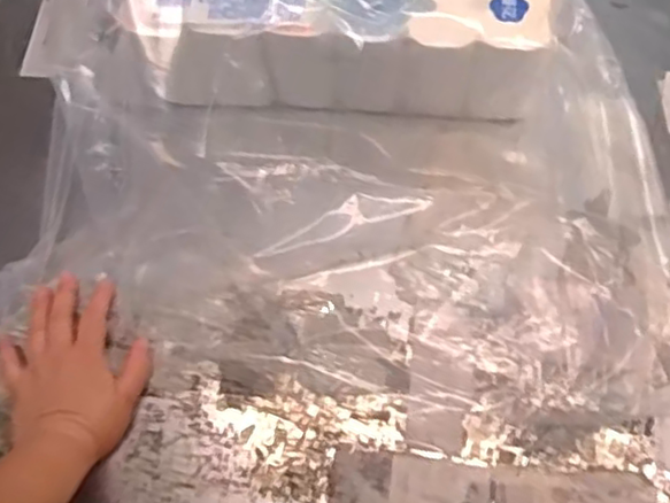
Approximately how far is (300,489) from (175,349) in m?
0.156

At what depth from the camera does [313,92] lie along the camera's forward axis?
2.387 feet

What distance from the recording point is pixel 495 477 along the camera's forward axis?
633mm

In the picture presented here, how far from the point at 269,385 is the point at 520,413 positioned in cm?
21.0

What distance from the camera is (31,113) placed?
78.1 cm

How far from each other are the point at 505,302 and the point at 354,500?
205 millimetres

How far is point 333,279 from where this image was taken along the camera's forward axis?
67.6cm

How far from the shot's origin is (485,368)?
652 millimetres

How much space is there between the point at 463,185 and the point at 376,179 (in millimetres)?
84

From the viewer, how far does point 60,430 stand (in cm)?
59.4

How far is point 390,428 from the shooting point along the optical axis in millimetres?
644

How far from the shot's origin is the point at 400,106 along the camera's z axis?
2.376 ft

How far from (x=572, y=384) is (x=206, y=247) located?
1.113 ft

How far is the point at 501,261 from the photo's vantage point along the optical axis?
26.84 inches

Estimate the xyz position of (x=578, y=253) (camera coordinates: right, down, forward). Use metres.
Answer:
(0.227, -0.001, 0.688)

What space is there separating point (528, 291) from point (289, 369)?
22.2cm

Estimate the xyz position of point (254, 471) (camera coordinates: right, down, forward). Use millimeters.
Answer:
(-62, 169, 631)

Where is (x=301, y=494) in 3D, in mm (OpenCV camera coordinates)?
(-25, 186, 629)
